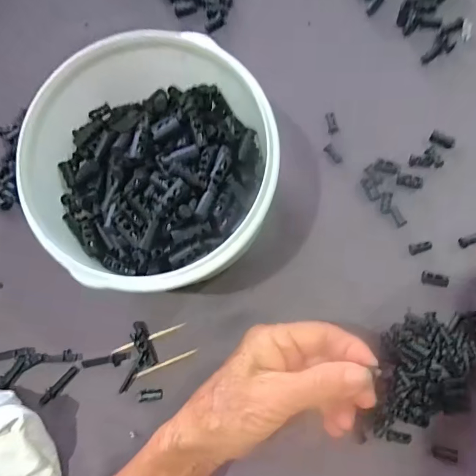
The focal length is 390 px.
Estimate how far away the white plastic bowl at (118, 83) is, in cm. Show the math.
Opposite edges: (16, 160), (280, 160)
Actual span ~ 18.5 cm
Span in pixels = 280 - 16 = 264 px
Distance = focal length * actual span / span in pixels = 390 * 18.5 / 264 = 27.3 cm
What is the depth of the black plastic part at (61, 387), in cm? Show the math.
Opposite edges: (39, 404), (79, 367)
Actual span ~ 4.3 cm
Span in pixels = sqrt((79 - 39)**2 + (404 - 367)**2) = 54 px
Distance = focal length * actual span / span in pixels = 390 * 4.3 / 54 = 31.1 cm
